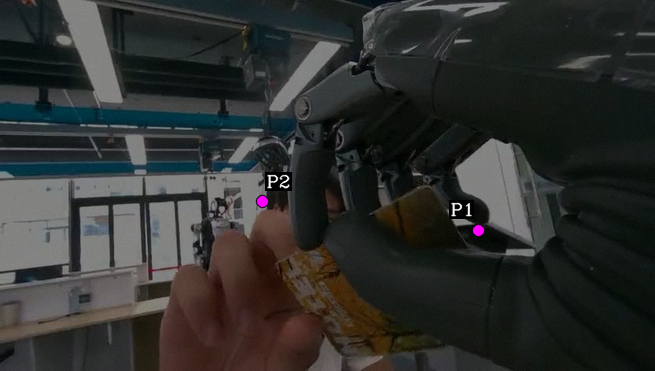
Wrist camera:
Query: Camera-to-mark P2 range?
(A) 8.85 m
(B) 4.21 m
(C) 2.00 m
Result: C
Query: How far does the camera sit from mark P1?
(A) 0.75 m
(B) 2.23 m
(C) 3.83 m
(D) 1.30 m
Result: D
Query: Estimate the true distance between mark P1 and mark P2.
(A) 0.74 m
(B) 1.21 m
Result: B
